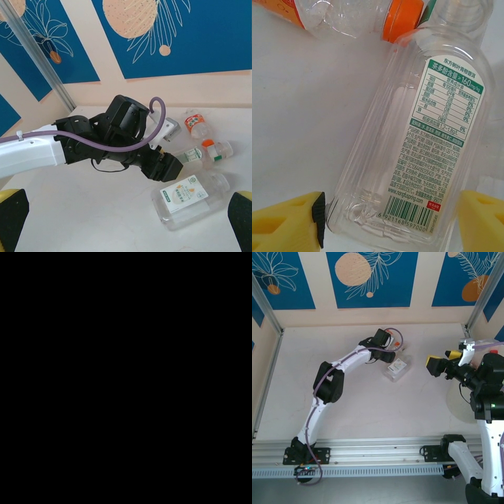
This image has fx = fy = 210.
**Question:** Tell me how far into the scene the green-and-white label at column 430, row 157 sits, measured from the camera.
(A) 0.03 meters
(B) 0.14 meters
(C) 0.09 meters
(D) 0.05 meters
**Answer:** C

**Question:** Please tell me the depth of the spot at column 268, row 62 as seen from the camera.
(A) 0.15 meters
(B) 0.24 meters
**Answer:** A

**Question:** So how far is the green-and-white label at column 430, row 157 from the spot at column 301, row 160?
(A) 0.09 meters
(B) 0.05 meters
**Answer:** A

